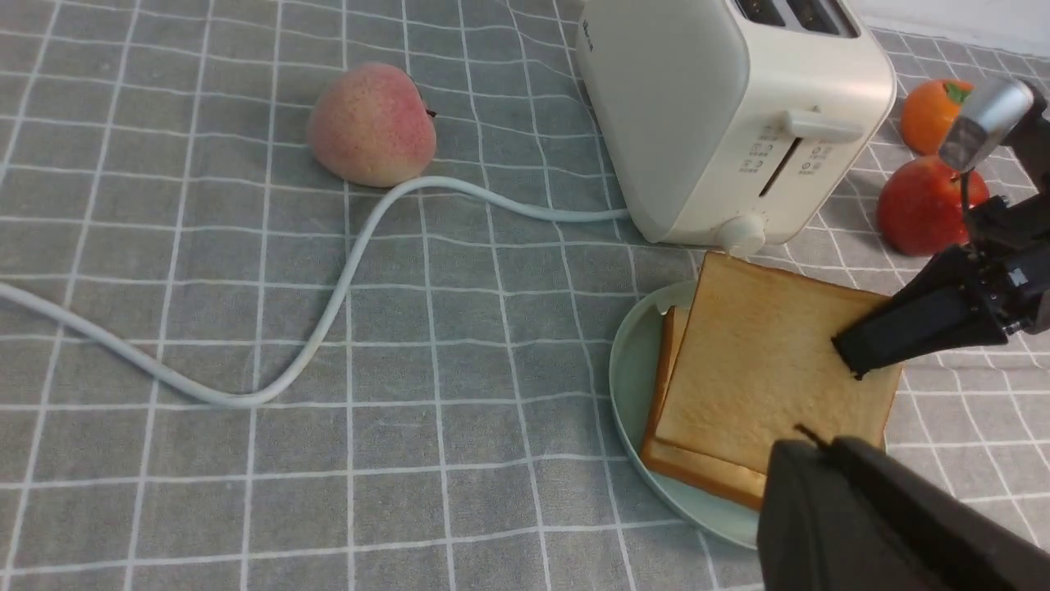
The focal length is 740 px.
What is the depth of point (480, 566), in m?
0.364
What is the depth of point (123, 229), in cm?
40.5
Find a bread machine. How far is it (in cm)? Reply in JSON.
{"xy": [741, 87], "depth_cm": 40.1}
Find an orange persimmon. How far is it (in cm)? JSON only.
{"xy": [935, 99], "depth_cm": 65.4}
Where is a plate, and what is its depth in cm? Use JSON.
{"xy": [705, 510], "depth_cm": 40.8}
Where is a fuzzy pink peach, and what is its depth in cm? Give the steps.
Pixel: (370, 125)
Endpoints: (342, 74), (396, 184)
Size in pixels = sqrt((396 - 342)^2 + (184 - 74)^2) = 123 px
Physical size ≈ 7.1 cm
Depth = focal length * physical size / size in pixels = 740 * 7.1 / 123 = 42.7 cm
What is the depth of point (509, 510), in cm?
38.5
